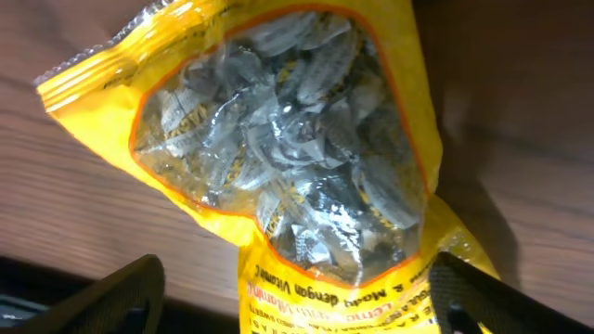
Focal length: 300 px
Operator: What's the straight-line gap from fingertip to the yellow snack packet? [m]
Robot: 0.06 m.
